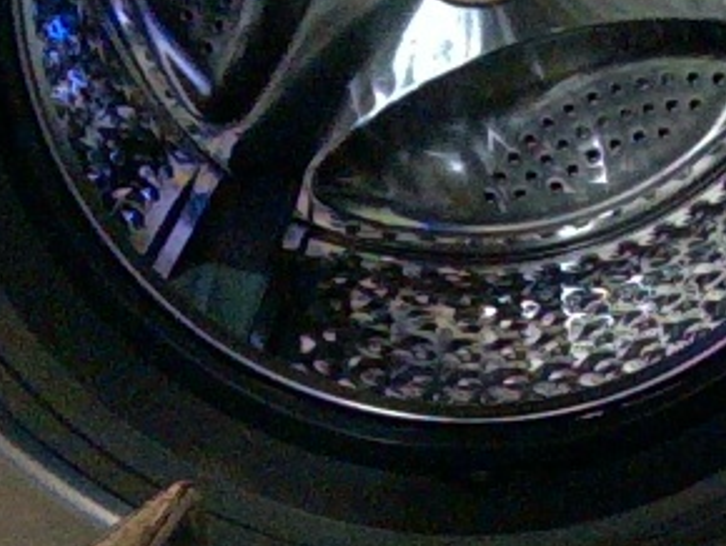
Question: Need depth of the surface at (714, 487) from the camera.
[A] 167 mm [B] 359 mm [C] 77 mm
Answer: [B] 359 mm

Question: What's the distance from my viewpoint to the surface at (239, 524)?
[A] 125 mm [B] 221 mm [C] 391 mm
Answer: [C] 391 mm

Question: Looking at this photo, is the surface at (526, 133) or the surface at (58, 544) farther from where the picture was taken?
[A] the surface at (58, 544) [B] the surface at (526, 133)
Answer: [B] the surface at (526, 133)

